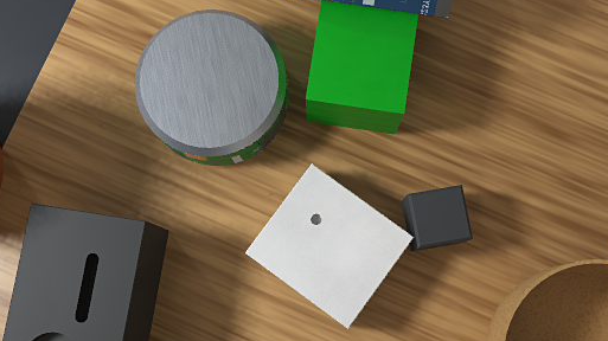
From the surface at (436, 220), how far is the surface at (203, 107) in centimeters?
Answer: 14.3 centimetres
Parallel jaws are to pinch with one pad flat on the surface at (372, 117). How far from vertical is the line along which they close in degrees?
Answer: 90 deg
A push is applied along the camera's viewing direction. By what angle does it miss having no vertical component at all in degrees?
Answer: 79 deg
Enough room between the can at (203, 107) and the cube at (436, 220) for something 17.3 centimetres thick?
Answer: no
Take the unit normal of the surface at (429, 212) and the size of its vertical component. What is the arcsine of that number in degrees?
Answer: 90 deg
